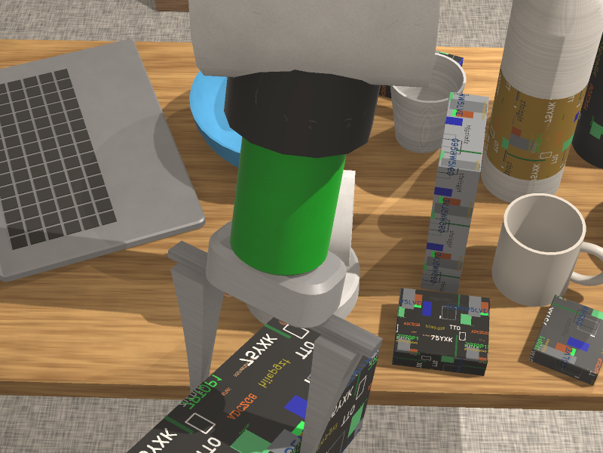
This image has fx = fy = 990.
> Identify the one closer to the camera: pixel [187, 23] or the mug seen at [544, 233].
The mug seen at [544, 233].
> Which of these two is further from the camera: the laptop seen at [86, 161], the box seen at [570, 340]?
The laptop.
> which of pixel [1, 70] and pixel [535, 248] does the camera see from farther away
Pixel [1, 70].
